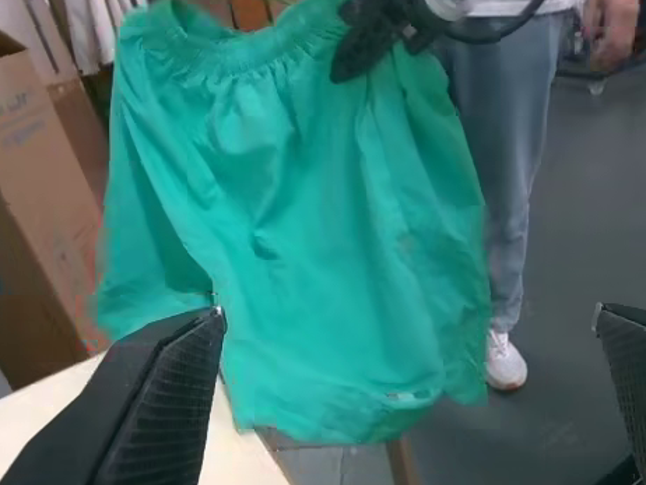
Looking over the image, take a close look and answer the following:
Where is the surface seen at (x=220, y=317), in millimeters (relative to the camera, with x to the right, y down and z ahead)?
(-19, 14, 103)

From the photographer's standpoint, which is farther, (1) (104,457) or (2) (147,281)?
(2) (147,281)

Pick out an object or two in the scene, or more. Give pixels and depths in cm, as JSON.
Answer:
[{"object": "teal-green fabric shorts", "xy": [297, 215], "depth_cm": 43.5}]

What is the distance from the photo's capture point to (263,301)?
411mm

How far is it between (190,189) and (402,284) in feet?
0.564

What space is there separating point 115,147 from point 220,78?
92mm

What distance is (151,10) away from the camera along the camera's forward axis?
0.407m

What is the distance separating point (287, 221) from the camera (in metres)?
0.435

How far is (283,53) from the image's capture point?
1.376ft

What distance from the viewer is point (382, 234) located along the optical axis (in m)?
0.402

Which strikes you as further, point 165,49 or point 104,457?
point 165,49

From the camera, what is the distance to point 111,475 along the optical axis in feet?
0.200

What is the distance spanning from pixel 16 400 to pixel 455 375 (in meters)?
0.332

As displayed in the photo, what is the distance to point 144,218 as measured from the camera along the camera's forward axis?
43.2 cm

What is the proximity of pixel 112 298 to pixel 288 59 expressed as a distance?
228 millimetres

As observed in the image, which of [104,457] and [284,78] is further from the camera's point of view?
[284,78]

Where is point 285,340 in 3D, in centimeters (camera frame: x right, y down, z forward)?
(-2.6, 7.1, 40.0)

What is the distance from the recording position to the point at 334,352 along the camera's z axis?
1.312 ft
